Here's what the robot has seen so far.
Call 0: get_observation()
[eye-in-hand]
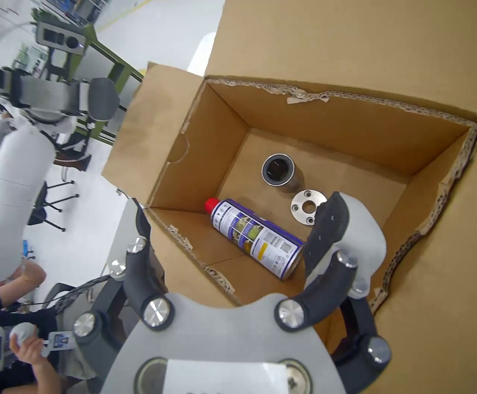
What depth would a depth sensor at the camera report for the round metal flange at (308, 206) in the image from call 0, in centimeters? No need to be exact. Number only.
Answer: 29
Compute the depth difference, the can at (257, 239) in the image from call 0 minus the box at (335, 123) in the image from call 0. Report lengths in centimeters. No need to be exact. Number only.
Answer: 6
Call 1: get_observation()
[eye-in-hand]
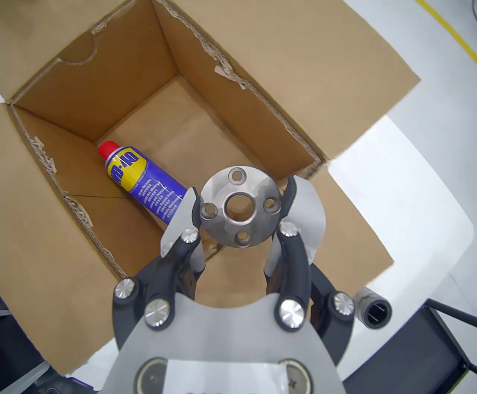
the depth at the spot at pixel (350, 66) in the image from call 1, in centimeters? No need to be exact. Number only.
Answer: 16
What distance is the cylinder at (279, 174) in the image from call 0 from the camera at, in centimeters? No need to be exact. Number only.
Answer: 27
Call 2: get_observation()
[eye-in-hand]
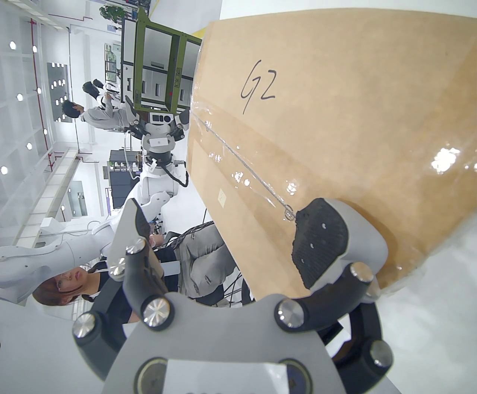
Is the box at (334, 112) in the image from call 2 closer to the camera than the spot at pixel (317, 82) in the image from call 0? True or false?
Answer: True.
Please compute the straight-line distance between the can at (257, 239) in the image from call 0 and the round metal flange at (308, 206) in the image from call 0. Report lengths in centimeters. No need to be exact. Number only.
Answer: 10
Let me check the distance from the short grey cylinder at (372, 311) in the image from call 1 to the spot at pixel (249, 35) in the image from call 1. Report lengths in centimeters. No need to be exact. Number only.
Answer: 42
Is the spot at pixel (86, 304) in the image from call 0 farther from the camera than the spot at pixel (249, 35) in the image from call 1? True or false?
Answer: True.
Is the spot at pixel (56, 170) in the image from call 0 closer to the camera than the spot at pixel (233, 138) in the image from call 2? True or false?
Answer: False.
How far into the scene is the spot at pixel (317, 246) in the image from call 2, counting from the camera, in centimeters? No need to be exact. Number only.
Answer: 8
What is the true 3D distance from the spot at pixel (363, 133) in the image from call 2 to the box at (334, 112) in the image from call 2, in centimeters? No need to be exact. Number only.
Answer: 2
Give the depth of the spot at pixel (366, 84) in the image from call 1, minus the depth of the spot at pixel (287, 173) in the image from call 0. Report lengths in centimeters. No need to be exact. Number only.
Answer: -10
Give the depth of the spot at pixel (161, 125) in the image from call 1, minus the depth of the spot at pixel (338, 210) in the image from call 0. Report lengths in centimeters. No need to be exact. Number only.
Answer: 26
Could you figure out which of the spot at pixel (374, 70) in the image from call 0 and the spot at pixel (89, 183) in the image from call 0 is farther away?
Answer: spot at pixel (89, 183) in the image from call 0
